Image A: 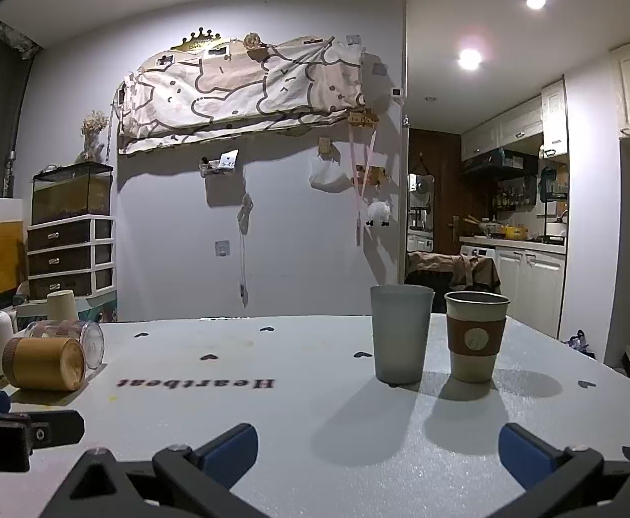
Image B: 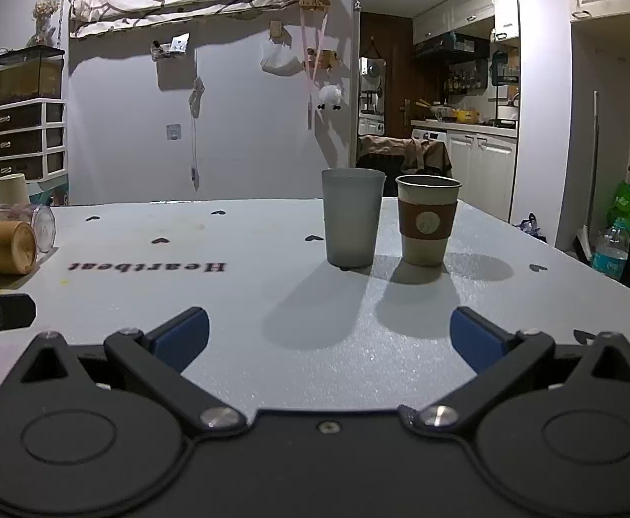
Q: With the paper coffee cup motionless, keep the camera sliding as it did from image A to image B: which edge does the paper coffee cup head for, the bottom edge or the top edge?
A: the top edge
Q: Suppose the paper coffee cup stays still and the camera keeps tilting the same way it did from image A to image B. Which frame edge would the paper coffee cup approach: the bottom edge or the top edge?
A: the top edge
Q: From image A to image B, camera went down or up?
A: down
